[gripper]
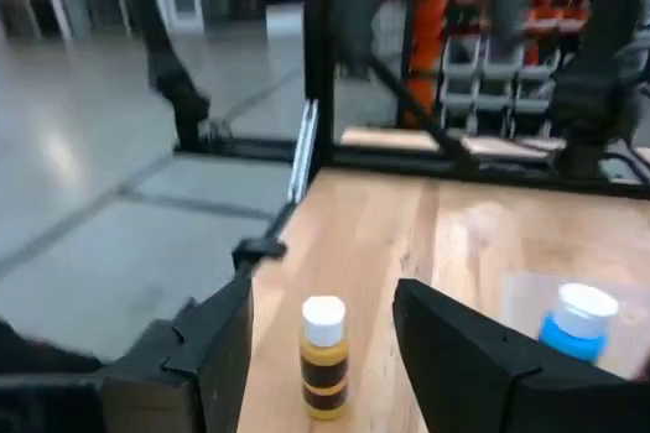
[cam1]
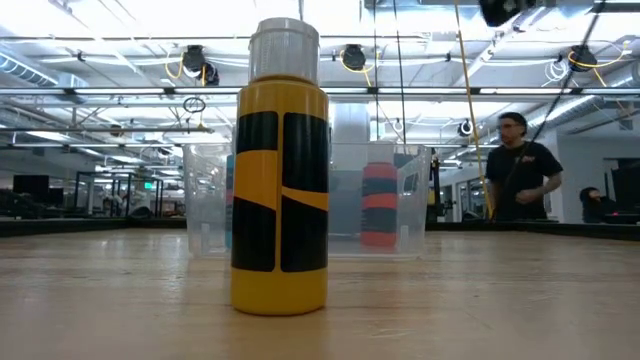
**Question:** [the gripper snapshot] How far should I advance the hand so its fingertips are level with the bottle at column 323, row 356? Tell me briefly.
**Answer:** The bottle at column 323, row 356: 12.2 centimetres.

